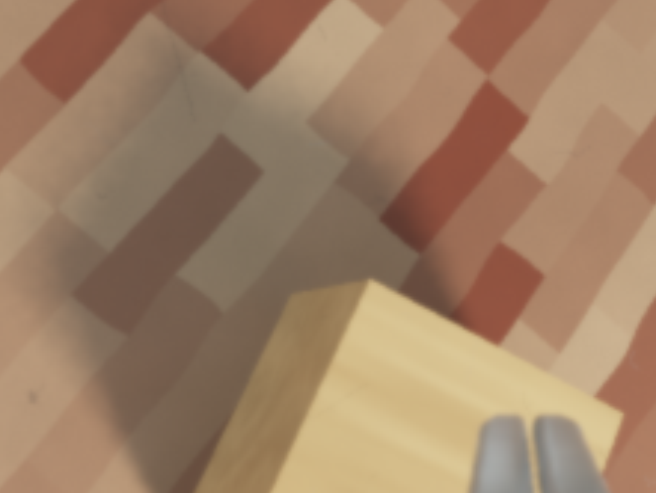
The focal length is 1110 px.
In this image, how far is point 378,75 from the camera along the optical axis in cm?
23.5

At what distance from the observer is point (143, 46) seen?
222 millimetres

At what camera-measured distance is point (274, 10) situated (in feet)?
0.755

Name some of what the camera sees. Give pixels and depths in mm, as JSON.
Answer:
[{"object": "cube", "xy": [363, 467], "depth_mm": 175}]

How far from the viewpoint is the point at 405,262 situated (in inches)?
9.19
